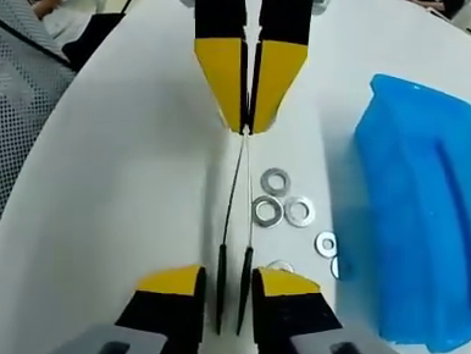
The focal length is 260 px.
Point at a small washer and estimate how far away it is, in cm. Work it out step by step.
Pixel: (262, 200)
Edges: (267, 195), (267, 227)
Size in the image = 227 - 195 = 32 px
Actual size ~ 1.9 cm
Distance from the camera = focal length * actual size / size in the image = 260 * 1.9 / 32 = 15.4 cm
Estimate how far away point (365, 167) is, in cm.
16.0
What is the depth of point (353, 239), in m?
0.14
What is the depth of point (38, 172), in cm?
14.5
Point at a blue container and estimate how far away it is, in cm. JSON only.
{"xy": [437, 143], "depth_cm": 18.1}
